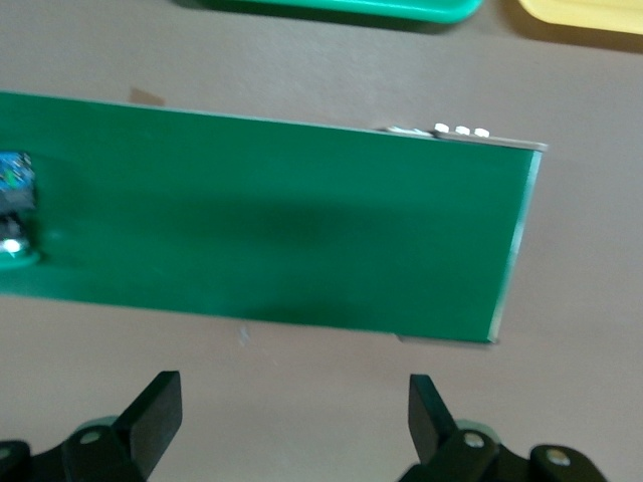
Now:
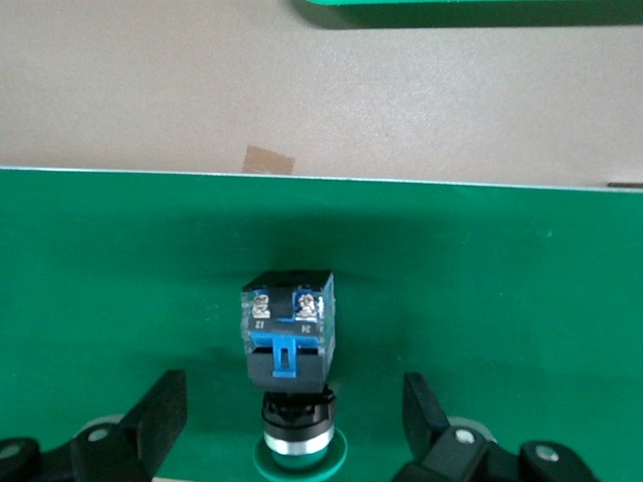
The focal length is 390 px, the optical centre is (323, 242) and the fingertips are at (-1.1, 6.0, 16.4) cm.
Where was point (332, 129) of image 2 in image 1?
[190, 80]
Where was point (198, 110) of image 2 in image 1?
[94, 59]
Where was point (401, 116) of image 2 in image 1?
[236, 74]
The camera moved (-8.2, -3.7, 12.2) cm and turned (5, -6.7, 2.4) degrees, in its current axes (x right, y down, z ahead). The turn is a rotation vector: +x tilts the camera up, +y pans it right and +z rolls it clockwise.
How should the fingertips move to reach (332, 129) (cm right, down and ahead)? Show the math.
In image 1: (190, 80)
Lens distortion: small
With the camera's turn undone = (190, 80) rotated by (-5, 6.7, -2.4) degrees = (237, 127)
Parallax in x = 237 − 332 = -95 px
Pixels from centre = 237 − 323 = -86 px
Depth = (focal length × move right − pixels from centre × move ahead) / parallax = (390 × (-8.2) − (-86) × 12.2) / (-95) = (-3198 − (-1049.2)) / (-95) = -2148.8 / (-95) = 22.6 cm
Right of the camera = (x − centre x) × depth / focal length = (332 − 323) × 22.6 / 390 = 0.5 cm
Down from the camera = (y − centre y) × depth / focal length = (129 − 242) × 22.6 / 390 = -6.5 cm
From the fingertips = (right, down, depth) − fingertips = (0.5, -6.5, 22.6) − (-1.1, 6.0, 16.4) = (1.6, -12.5, 6.2) cm
Between the fingers? no
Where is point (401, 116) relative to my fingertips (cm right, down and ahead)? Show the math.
In image 1: (236, 74)
Lens distortion: small
With the camera's turn undone = (236, 74) rotated by (-5, 6.7, -2.4) degrees = (279, 118)
Parallax in x = 279 − 401 = -122 px
Pixels from centre = 279 − 323 = -44 px
Depth = (focal length × move right − pixels from centre × move ahead) / parallax = (390 × (-8.2) − (-44) × 12.2) / (-122) = (-3198 − (-536.8)) / (-122) = -2661.2 / (-122) = 21.8 cm
Right of the camera = (x − centre x) × depth / focal length = (401 − 323) × 21.8 / 390 = 4.4 cm
Down from the camera = (y − centre y) × depth / focal length = (116 − 242) × 21.8 / 390 = -7.0 cm
From the fingertips = (right, down, depth) − fingertips = (4.4, -7.0, 21.8) − (-1.1, 6.0, 16.4) = (5.5, -13.0, 5.4) cm
Between the fingers? no
